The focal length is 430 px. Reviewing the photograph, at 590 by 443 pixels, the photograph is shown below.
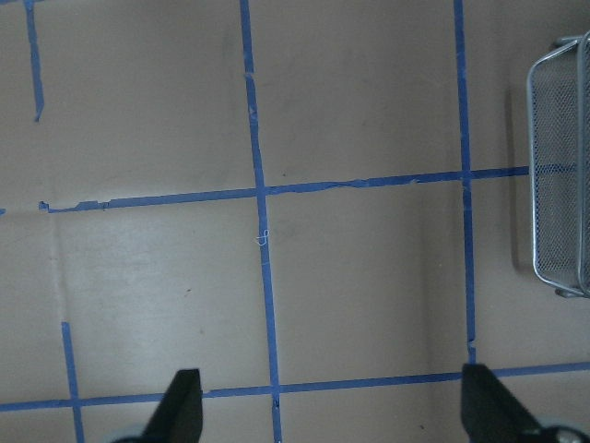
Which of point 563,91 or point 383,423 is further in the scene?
point 383,423

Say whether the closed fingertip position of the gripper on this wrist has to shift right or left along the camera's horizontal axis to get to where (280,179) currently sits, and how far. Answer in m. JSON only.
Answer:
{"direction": "left", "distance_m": 0.034}

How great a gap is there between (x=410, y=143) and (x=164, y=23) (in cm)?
30.7

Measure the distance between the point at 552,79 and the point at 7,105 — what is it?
2.018 feet

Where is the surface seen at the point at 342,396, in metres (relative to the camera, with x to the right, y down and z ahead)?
(0.051, 0.214, 0.514)

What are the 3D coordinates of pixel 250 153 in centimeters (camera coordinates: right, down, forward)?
(-5.7, -7.4, 48.8)

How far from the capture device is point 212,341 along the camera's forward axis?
1.670 ft

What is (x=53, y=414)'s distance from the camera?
518 millimetres

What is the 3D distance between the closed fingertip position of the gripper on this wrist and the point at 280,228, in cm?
34.1

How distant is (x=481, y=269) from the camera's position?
49.9cm

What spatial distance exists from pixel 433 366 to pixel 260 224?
0.27m

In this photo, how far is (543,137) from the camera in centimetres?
47.9

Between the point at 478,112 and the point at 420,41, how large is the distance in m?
0.10

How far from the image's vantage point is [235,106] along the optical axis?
0.48 metres

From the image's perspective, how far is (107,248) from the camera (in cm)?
49.8

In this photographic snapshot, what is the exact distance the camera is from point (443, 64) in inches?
18.79

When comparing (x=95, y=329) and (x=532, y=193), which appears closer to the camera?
(x=532, y=193)

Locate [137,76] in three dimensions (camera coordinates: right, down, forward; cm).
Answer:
(-18.3, -16.1, 48.0)

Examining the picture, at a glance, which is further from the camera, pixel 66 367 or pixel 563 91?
pixel 66 367

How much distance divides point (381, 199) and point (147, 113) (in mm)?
285

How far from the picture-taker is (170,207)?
494mm

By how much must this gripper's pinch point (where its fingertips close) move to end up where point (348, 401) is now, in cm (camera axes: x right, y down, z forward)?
(4.8, 16.0, 35.5)

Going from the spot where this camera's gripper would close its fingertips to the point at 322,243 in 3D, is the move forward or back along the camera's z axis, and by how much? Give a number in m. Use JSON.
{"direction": "forward", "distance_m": 0.338}

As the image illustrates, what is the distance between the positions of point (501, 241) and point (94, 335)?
49.4 centimetres

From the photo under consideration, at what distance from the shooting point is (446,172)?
0.49 meters
